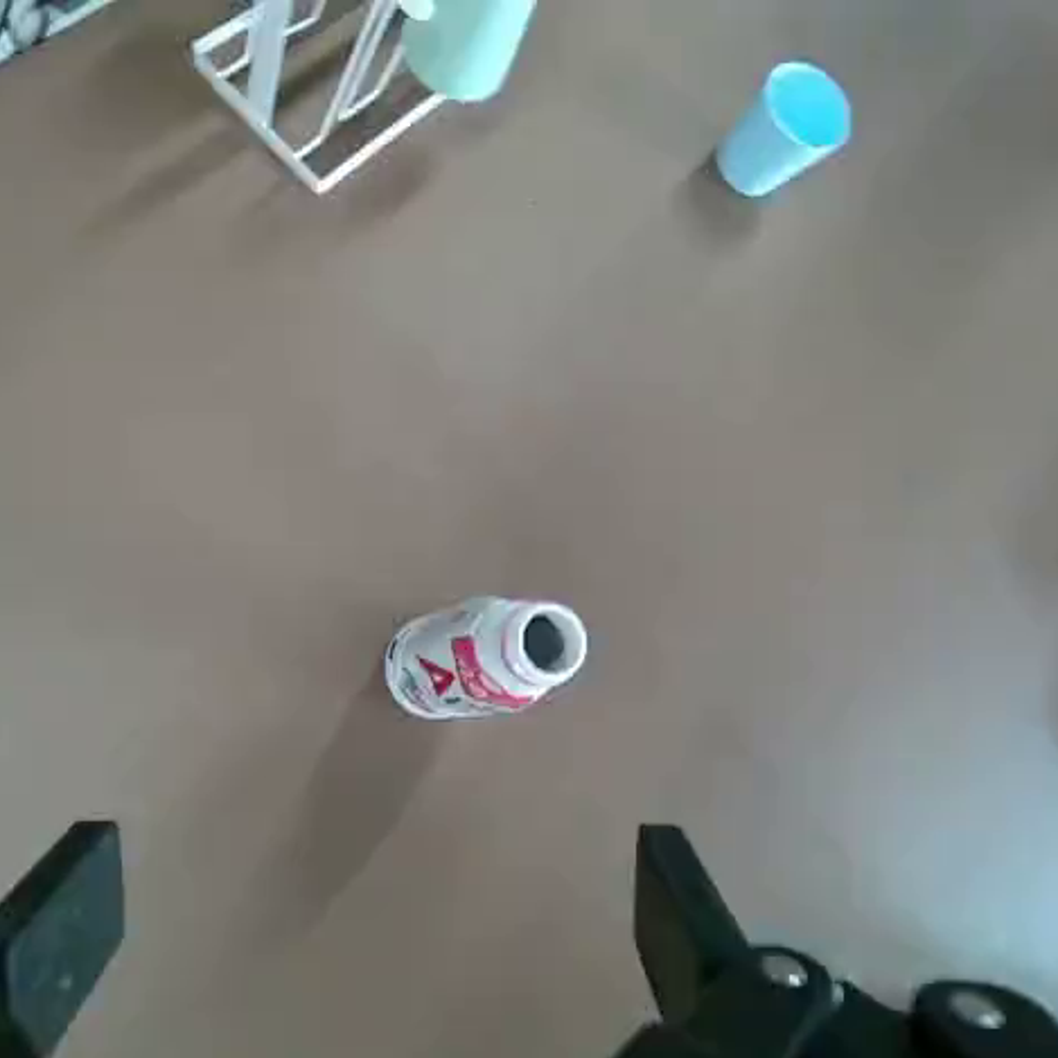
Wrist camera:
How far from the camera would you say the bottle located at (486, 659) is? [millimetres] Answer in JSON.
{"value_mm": 426}

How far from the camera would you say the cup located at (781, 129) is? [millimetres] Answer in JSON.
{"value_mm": 668}

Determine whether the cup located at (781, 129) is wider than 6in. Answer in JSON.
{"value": false}

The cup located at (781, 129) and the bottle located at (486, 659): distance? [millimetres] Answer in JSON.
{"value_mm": 511}

